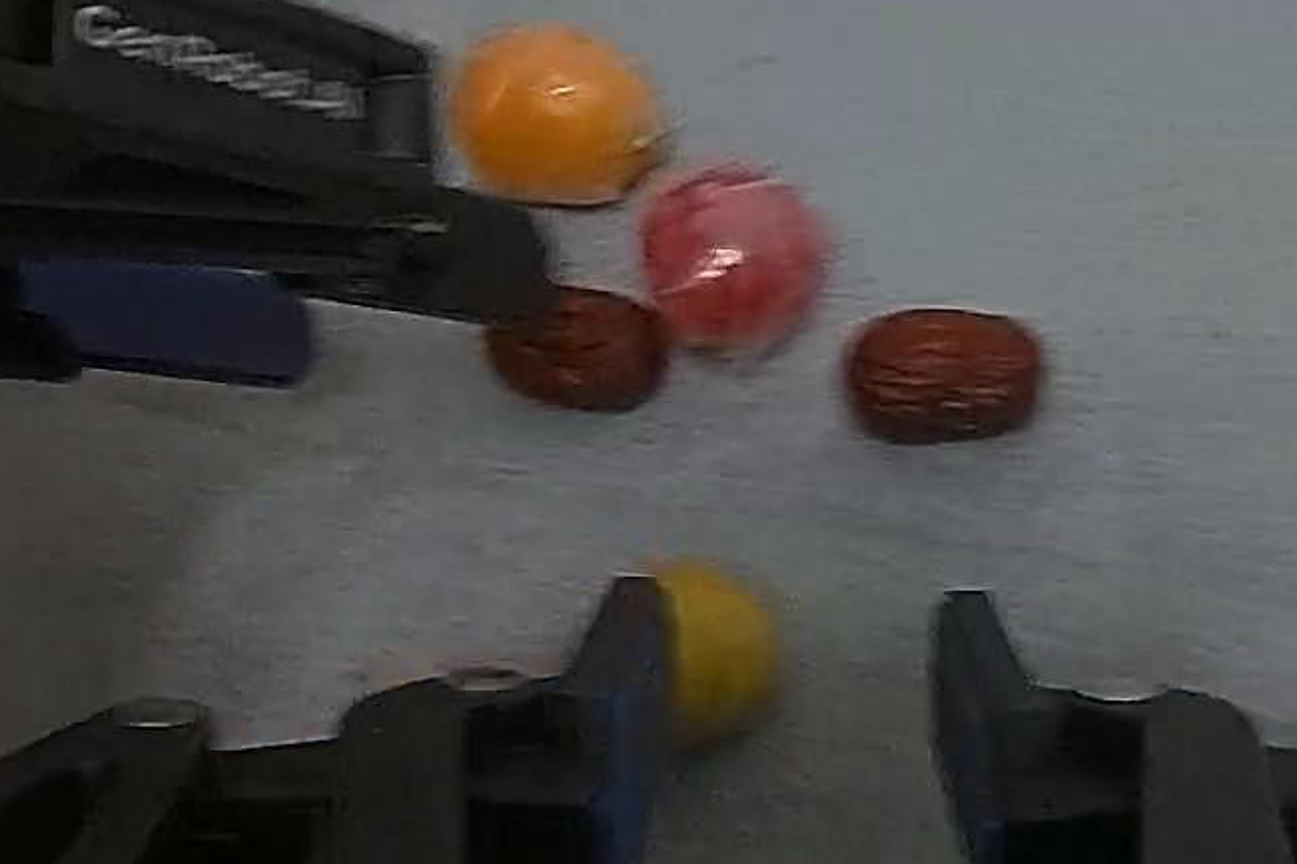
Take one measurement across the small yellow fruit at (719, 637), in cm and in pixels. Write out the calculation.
True span ≈ 2.6 cm
Opposite edges: (709, 565), (733, 737)
Span in the image = sqrt((733 - 709)^2 + (737 - 565)^2) = 174 px
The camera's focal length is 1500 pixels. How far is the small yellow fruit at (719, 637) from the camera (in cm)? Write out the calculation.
Depth = focal length * true span / span in the image = 1500 * 2.6 / 174 = 22.4 cm
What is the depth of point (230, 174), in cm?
14.3
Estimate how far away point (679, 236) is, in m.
0.252
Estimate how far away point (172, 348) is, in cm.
22.1
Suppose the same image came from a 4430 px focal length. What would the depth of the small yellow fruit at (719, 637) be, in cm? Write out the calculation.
Depth = focal length * true span / span in the image = 4430 * 2.6 / 174 = 66.2 cm
